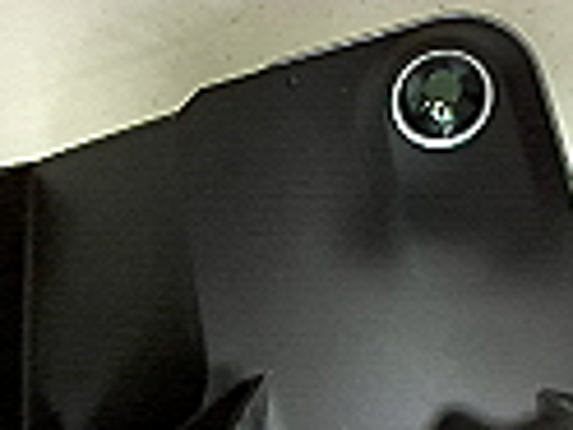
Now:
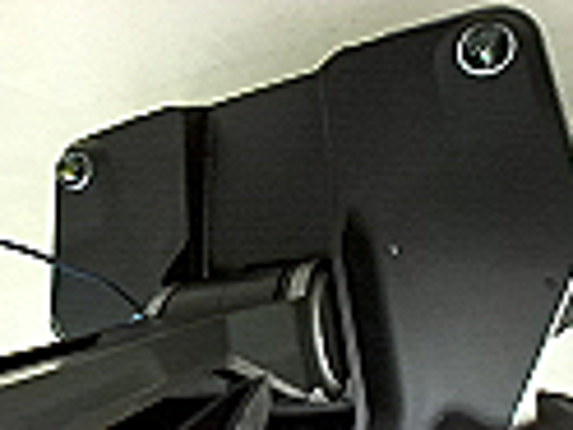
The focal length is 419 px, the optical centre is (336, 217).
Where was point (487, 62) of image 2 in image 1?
[447, 125]
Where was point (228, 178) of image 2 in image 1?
[57, 283]
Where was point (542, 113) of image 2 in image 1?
[544, 215]
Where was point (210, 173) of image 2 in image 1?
[30, 274]
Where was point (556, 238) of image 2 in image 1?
out of view
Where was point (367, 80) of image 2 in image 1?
[241, 147]
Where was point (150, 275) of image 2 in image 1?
out of view
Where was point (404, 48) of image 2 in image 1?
[300, 89]
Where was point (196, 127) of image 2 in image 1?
[0, 203]
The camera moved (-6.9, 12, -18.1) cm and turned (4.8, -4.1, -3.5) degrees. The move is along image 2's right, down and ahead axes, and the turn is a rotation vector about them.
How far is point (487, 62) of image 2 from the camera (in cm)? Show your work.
In image 1: (447, 125)
Lens distortion: small
Without the rotation = (447, 125) rotated by (-4.8, 4.1, 3.5) degrees = (482, 167)
Parallax in y = 167 - 62 = 105 px
Pixels from centre = 167 - 217 = -50 px
Depth = (focal length × move down - pixels from centre × move ahead) / parallax = (419 × 12 - (-50) × (-18.1)) / 105 = (5028 - 905) / 105 = 4123 / 105 = 39.3 cm
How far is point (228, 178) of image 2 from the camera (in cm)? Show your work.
In image 1: (57, 283)
Lens distortion: small
Without the rotation = (57, 283) rotated by (-4.8, 4.1, 3.5) degrees = (90, 300)
Parallax in x = 90 - 228 = -138 px
Pixels from centre = 90 - 336 = -246 px
Depth = (focal length × move right - pixels from centre × move ahead) / parallax = (419 × (-6.9) - (-246) × (-18.1)) / (-138) = (-2891.1 - 4452.6) / (-138) = -7343.7 / (-138) = 53.2 cm
